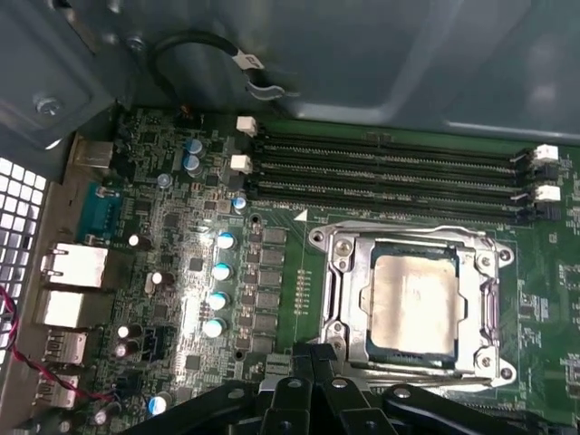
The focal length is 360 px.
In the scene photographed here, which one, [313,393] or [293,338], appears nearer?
[313,393]

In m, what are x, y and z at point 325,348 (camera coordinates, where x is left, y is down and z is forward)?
(-0.016, 0.052, 0.149)

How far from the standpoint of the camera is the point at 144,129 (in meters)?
0.196

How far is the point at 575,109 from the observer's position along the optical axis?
16.3cm

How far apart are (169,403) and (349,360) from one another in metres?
0.085

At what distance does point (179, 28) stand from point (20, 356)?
13.4cm

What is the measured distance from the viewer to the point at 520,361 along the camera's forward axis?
0.171m

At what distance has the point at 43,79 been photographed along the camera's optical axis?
0.115 metres

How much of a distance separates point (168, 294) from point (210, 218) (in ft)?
0.141

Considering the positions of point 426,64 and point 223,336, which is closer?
point 426,64

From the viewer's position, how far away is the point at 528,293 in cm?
17.7

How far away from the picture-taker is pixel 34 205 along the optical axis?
145mm

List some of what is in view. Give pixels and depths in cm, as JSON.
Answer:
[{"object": "green motherboard", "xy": [273, 263], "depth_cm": 17.4}, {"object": "cpu", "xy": [414, 311], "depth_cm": 16.8}]

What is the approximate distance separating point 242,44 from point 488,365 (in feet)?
0.592

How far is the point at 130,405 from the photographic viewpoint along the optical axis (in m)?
0.167

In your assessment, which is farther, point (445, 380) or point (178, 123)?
point (178, 123)

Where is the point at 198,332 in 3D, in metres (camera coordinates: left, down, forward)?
(0.044, 0.053, 0.174)

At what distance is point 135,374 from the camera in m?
0.169
